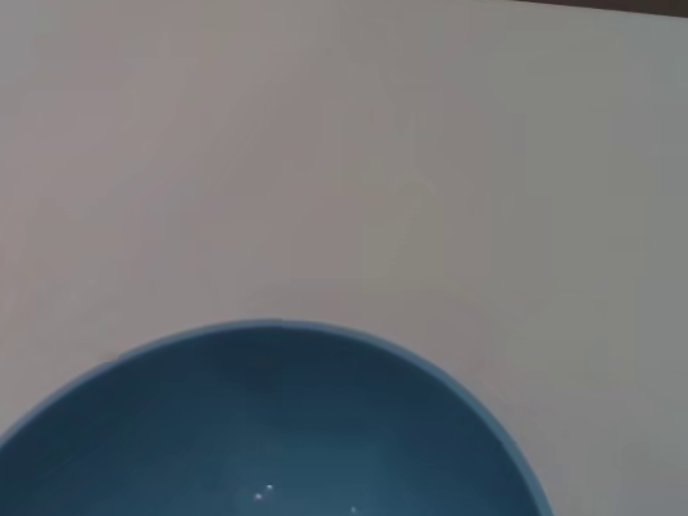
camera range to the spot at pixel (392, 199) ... 0.362 m
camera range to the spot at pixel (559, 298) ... 0.307 m
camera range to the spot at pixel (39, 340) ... 0.327 m
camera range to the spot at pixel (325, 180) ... 0.378 m
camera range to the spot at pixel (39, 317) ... 0.337 m
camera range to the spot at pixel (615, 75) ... 0.408 m
